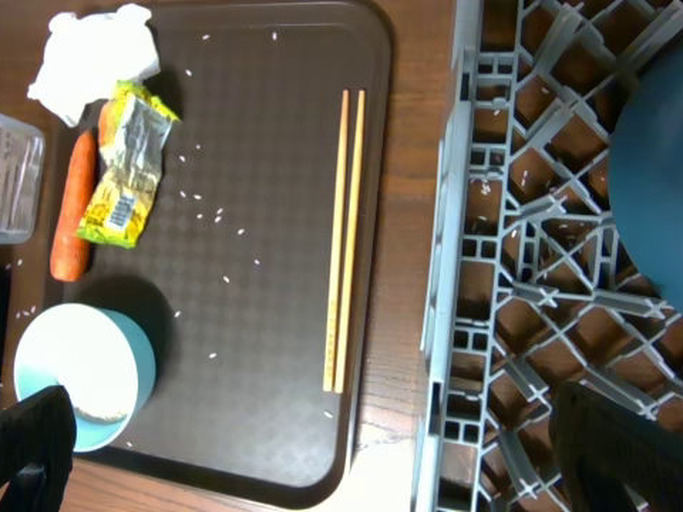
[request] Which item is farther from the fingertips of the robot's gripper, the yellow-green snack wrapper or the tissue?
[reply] the tissue
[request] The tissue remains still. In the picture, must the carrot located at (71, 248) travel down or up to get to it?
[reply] up
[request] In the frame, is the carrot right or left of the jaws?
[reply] left
